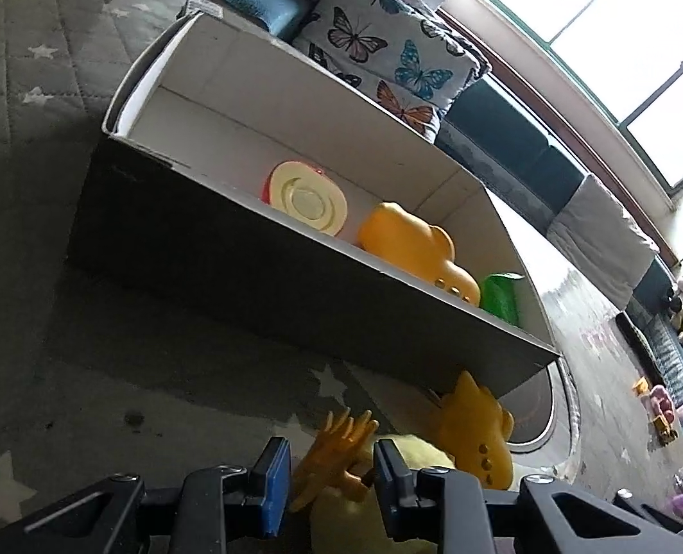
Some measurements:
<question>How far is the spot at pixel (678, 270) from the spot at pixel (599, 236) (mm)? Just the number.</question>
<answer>948</answer>
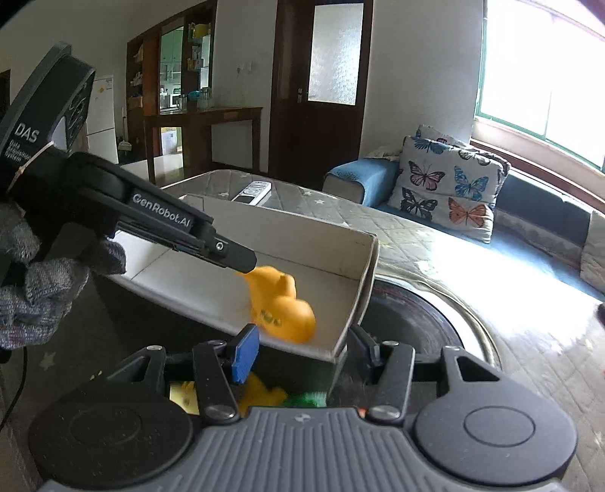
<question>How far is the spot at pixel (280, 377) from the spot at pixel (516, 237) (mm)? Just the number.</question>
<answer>1741</answer>
